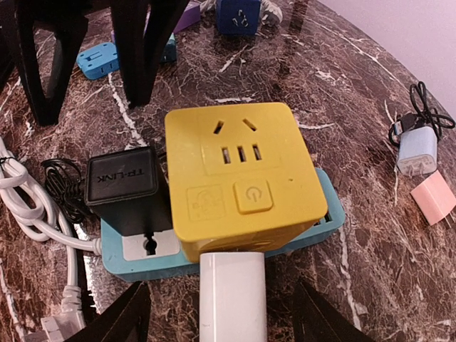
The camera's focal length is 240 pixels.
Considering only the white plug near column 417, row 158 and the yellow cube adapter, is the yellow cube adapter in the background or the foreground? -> the foreground
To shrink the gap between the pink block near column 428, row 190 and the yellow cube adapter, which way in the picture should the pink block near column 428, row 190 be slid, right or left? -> left
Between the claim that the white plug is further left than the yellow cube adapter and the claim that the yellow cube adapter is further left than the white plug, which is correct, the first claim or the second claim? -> the second claim
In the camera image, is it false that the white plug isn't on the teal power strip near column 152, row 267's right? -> yes
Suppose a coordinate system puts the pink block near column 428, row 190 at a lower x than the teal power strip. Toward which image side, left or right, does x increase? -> left
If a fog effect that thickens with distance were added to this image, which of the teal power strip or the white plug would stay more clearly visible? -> the teal power strip
